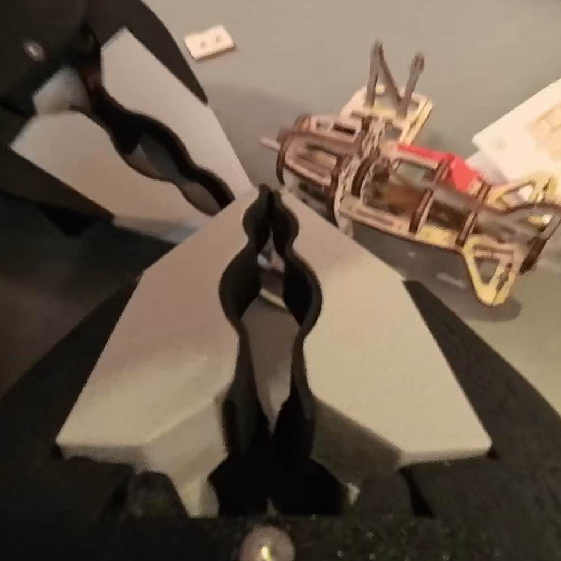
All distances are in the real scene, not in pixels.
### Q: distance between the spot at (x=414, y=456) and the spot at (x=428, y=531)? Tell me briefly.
My estimate is 1.2 centimetres.

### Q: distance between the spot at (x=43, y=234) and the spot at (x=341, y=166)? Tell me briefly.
My estimate is 15.9 centimetres.

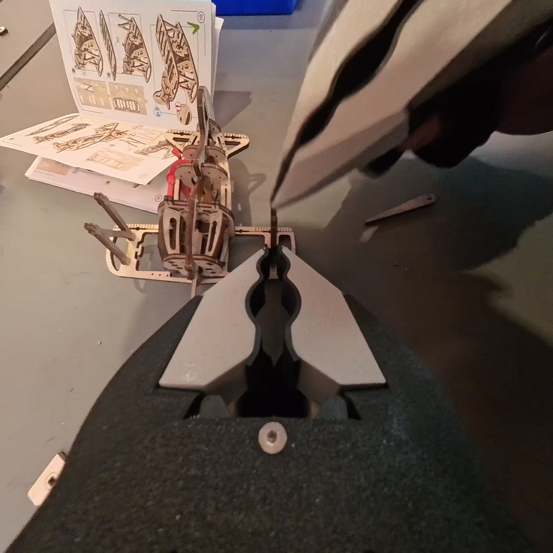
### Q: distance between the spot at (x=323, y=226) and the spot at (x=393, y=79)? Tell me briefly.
My estimate is 9.6 centimetres.

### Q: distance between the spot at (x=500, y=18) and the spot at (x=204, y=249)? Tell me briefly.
My estimate is 14.6 centimetres.

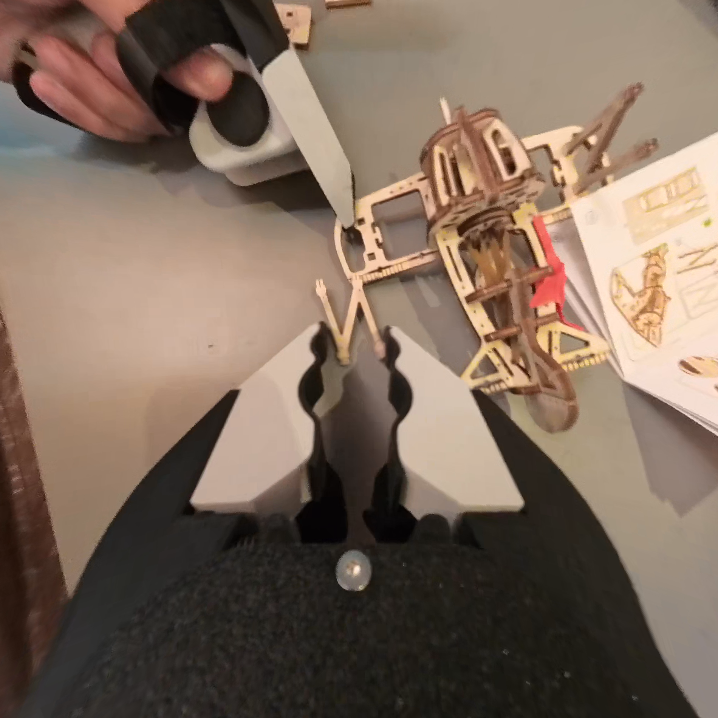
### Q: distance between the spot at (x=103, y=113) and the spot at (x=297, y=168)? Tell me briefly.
My estimate is 8.9 centimetres.

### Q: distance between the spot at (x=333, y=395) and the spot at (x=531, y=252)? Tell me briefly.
My estimate is 11.2 centimetres.

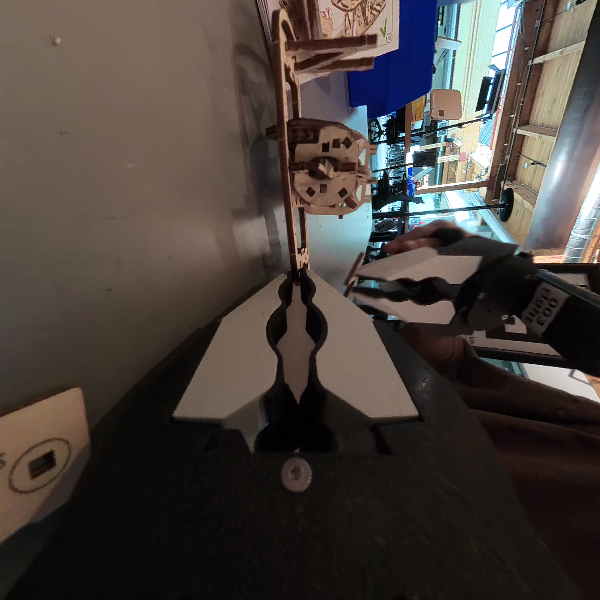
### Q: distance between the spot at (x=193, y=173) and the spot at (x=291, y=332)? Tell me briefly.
My estimate is 11.7 centimetres.

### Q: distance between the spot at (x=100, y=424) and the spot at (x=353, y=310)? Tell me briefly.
My estimate is 8.8 centimetres.

